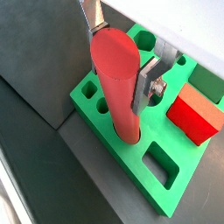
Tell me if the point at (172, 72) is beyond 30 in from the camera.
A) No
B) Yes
A
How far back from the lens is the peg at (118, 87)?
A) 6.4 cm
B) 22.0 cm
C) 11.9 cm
C
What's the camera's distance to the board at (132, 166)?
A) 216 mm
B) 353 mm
A
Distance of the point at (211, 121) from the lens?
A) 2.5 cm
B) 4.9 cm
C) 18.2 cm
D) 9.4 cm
C
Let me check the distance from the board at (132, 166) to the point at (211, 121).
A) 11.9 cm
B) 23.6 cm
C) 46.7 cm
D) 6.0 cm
A
